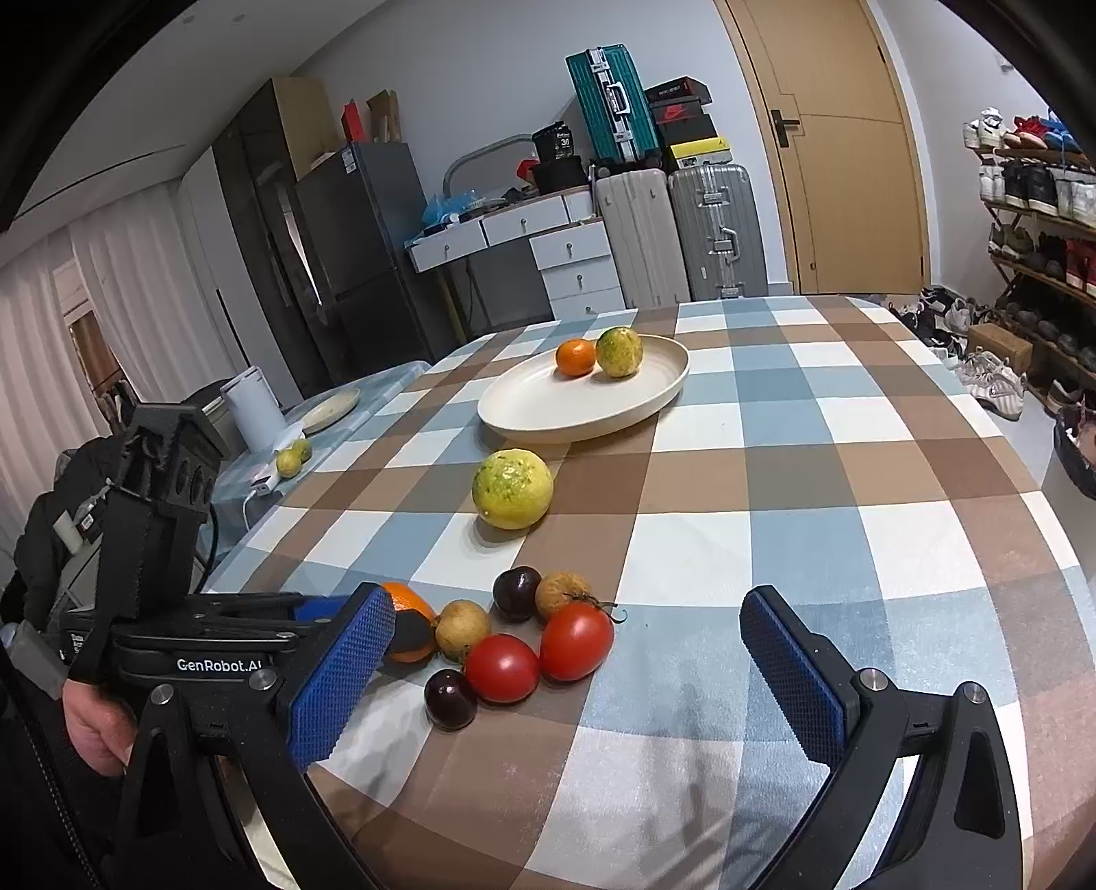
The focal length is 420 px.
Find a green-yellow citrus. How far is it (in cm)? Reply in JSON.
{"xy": [512, 488], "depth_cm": 23.8}
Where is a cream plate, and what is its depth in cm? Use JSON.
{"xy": [549, 404], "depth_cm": 39.6}
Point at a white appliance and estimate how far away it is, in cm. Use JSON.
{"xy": [252, 411], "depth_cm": 93.6}
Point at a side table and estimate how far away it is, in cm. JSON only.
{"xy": [322, 425], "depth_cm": 88.8}
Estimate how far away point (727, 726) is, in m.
0.131
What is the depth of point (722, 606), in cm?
17.8
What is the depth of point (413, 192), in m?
1.963
